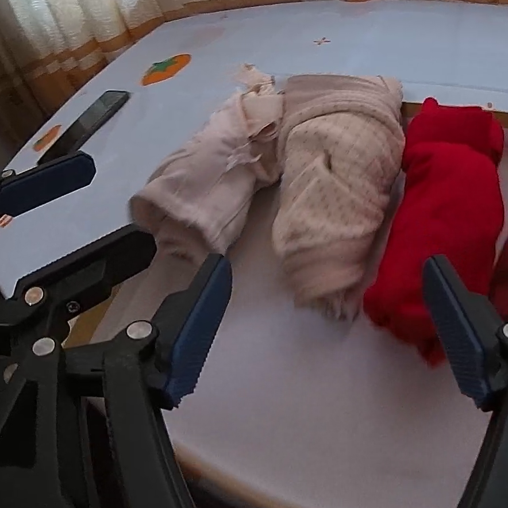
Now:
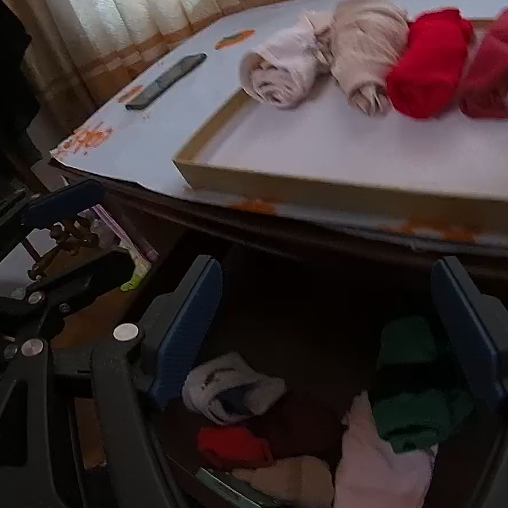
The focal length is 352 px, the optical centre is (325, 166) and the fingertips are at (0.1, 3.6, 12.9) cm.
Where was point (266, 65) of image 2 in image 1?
[168, 218]
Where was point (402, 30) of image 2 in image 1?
[394, 147]
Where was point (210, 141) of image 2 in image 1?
[111, 300]
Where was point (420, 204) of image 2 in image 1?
out of view
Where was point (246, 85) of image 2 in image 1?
[145, 224]
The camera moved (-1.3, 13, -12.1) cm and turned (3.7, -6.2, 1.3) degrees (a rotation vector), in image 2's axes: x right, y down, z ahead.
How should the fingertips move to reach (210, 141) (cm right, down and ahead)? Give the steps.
In image 1: (111, 300)
Lens distortion: too large to triangulate
Estimated depth ≈ 30.7 cm
Right of the camera ≈ -10.5 cm
Down from the camera ≈ -2.3 cm
From the fingertips = (right, down, depth) − fingertips = (-10.5, -2.3, 30.7) − (0.1, 3.6, 12.9) = (-10.6, -5.9, 17.8) cm
Between the fingers? no
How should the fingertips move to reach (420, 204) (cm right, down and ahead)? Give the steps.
In image 1: out of view, so can't triangulate
Estimated depth ≈ 18.3 cm
Right of the camera ≈ 5.1 cm
Down from the camera ≈ 2.0 cm
From the fingertips = (right, down, depth) − fingertips = (5.1, 2.0, 18.3) − (0.1, 3.6, 12.9) = (5.0, -1.6, 5.4) cm
Between the fingers? no
